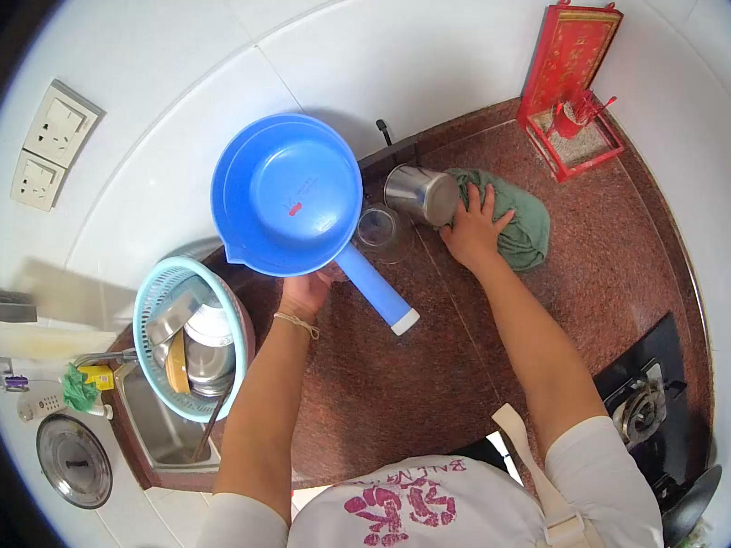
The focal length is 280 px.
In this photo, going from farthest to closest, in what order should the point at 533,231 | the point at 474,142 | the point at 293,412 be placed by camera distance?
the point at 474,142
the point at 533,231
the point at 293,412

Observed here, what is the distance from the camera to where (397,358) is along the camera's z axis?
481 mm

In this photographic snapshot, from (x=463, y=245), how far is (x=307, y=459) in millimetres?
529

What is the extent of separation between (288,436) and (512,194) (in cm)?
51.8

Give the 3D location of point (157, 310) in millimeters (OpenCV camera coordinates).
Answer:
(-424, 73, 452)

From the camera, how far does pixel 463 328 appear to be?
460mm

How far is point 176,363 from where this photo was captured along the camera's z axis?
378 mm

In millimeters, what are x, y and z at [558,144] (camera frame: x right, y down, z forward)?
(395, -277, 440)

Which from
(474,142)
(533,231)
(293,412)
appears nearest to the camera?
(293,412)

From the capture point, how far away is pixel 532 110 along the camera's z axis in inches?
16.96

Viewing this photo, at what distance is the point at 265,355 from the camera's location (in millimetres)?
348

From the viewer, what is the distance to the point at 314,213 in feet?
1.21

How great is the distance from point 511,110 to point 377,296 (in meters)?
0.47

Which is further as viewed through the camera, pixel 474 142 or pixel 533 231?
pixel 474 142

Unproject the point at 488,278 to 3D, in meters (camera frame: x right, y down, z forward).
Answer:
(0.175, 0.007, 0.376)

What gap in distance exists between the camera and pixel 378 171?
19.00 inches

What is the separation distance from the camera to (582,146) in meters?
0.42

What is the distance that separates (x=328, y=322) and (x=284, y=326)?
0.473 feet

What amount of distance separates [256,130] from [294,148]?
0.08 metres

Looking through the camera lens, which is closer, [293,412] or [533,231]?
[293,412]

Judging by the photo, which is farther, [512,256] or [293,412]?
[512,256]

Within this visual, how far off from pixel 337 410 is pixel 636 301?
0.65 meters

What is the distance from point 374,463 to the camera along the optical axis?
463 millimetres
